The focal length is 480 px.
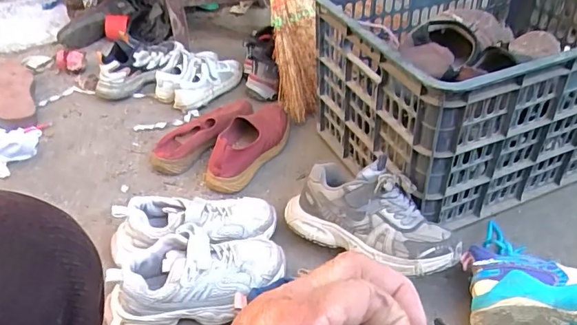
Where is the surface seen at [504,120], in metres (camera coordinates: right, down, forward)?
(0.277, -0.054, 0.621)

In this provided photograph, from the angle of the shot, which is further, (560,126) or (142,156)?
(142,156)

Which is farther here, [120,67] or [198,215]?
[120,67]

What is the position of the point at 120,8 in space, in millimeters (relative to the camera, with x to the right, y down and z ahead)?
(-465, -425, 1333)

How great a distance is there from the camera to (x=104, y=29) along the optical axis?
1.277 metres

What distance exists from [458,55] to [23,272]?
0.642 m

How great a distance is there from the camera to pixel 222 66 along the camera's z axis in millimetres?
1106

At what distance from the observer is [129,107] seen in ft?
3.464

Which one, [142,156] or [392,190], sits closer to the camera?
[392,190]

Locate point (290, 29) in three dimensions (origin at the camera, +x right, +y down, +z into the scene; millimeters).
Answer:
(5, -275, 1002)

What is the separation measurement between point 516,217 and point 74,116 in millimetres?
888

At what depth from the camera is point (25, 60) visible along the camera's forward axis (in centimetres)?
125.0

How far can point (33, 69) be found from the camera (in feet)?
3.988

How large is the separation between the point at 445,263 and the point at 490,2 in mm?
597

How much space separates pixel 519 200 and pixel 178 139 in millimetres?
600

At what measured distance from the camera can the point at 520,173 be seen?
72.8 cm

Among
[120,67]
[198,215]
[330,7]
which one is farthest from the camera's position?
[120,67]

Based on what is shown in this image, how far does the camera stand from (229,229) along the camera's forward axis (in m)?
0.691

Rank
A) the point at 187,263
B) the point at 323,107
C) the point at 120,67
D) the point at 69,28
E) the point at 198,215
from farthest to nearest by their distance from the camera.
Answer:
the point at 69,28 > the point at 120,67 > the point at 323,107 > the point at 198,215 > the point at 187,263

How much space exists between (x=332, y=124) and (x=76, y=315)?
0.669 m

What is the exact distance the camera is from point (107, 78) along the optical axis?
1.075m

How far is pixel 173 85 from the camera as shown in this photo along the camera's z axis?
3.335ft

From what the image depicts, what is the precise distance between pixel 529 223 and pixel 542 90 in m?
0.222
